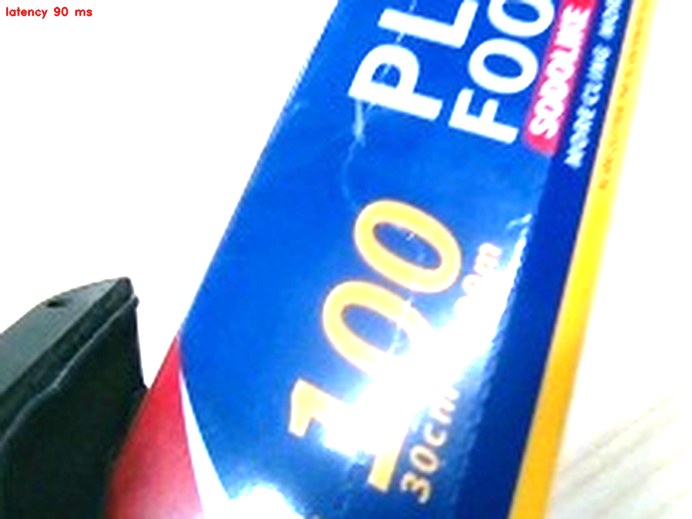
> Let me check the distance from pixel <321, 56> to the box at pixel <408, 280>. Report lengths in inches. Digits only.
1.5
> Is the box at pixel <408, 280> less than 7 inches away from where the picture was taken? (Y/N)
Y.
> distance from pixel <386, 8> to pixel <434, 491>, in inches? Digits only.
2.7
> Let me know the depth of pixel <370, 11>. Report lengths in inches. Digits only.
4.1
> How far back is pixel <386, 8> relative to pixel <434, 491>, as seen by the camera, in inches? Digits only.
1.0
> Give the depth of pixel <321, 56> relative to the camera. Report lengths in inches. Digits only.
4.0
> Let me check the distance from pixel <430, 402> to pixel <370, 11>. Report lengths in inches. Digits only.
2.3
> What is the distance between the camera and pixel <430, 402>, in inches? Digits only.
3.3
